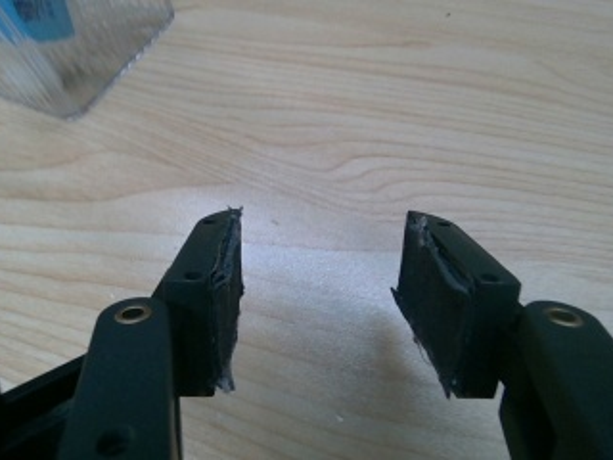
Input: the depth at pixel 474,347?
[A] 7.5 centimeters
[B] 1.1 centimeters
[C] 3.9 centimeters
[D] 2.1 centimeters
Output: A
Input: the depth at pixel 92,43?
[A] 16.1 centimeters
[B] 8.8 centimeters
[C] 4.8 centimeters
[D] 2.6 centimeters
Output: A
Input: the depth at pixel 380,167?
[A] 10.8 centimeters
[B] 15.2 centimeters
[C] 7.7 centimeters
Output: B
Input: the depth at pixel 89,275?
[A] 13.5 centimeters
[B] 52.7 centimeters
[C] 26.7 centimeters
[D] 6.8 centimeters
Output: A
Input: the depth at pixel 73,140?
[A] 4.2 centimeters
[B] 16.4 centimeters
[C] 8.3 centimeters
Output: B
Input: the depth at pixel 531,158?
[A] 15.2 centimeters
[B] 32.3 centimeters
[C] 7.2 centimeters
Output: A
